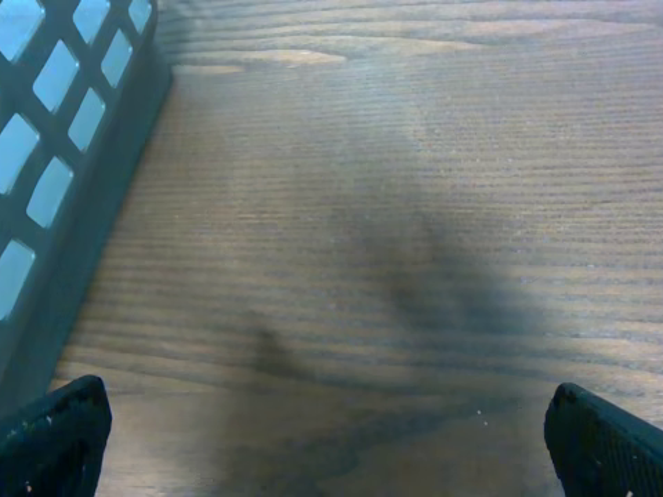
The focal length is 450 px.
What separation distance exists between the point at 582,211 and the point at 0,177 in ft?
0.717

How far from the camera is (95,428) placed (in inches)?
3.71

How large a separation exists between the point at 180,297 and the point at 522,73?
0.200 meters

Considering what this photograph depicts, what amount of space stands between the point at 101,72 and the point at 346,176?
0.115 m

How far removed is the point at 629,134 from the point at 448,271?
107mm

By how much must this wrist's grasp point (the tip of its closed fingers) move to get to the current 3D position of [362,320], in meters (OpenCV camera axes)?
(0.015, -0.005, 0.085)

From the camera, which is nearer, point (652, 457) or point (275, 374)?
point (652, 457)

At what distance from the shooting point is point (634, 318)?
16.5cm

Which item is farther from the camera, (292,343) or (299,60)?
(299,60)

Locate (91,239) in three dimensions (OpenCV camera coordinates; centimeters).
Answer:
(-10.9, -0.4, 20.1)

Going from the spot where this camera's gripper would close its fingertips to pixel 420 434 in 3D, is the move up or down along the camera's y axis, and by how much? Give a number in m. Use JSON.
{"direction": "down", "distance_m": 0.032}

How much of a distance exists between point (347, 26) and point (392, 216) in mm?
134

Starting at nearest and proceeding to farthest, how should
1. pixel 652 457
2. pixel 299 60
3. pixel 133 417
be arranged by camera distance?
pixel 652 457 → pixel 133 417 → pixel 299 60

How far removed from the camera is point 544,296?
0.571 feet

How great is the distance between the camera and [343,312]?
18.3cm

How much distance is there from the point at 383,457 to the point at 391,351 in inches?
1.48

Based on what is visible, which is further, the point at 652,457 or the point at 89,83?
the point at 89,83

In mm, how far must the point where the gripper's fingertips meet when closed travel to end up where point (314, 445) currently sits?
76

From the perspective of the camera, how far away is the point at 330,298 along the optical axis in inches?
7.32

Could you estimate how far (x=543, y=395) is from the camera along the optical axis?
6.21 inches

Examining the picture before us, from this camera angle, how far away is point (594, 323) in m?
0.166

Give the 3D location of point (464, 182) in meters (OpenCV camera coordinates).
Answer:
(0.060, -0.029, 0.203)

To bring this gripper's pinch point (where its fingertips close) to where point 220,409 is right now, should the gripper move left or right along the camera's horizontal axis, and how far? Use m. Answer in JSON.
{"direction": "left", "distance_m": 0.040}

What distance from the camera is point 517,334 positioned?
0.169 m

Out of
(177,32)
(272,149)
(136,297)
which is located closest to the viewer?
(136,297)

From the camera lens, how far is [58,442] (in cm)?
8.1

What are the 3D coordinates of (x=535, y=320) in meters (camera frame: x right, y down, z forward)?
(0.077, 0.027, 0.170)
